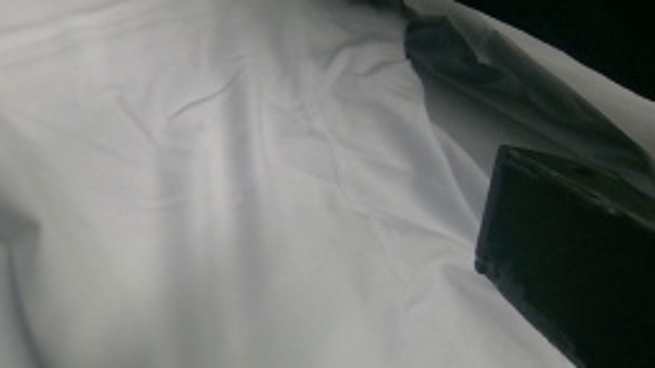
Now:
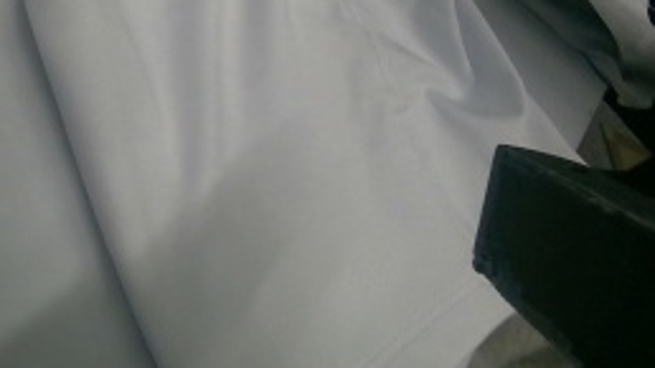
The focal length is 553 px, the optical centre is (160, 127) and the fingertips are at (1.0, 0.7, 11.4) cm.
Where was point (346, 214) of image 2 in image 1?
out of view
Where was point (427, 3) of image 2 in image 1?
[426, 174]
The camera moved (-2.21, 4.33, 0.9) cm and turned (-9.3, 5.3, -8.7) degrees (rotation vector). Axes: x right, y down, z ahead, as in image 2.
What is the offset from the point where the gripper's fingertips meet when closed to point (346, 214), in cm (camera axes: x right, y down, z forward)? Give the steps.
In image 1: out of view, so can't triangulate
Depth ≈ 15.8 cm
Right of the camera = (x - centre x) · depth / focal length = (346 - 160) · 15.8 / 553 = 5.3 cm
Down from the camera = (y - centre y) · depth / focal length = (214 - 127) · 15.8 / 553 = 2.5 cm
From the fingertips = (right, down, depth) - fingertips = (5.3, 2.5, 15.8) - (1.0, 0.7, 11.4) = (4.3, 1.8, 4.4) cm
Would the fingertips close on that exact spot? no
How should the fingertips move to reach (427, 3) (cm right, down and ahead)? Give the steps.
In image 1: (426, 174)
Lens distortion: small
Corrected for the turn = (426, 174) rotated by (9.3, -5.3, 8.7) degrees = (361, 118)
Parallax in y = 118 - 3 = 115 px
Pixels from centre = 118 - 127 = -9 px
Depth = (focal length · move down - pixels from centre · move ahead) / parallax = (553 · 4.33 - (-9) · 0.9) / 115 = (2394.49 - (-8.1)) / 115 = 2402.59 / 115 = 20.9 cm
Right of the camera = (x - centre x) · depth / focal length = (427 - 160) · 20.9 / 553 = 10.1 cm
Down from the camera = (y - centre y) · depth / focal length = (3 - 127) · 20.9 / 553 = -4.7 cm
From the fingertips = (right, down, depth) - fingertips = (10.1, -4.7, 20.9) - (1.0, 0.7, 11.4) = (9.1, -5.4, 9.5) cm
Would the fingertips close on that exact spot? no
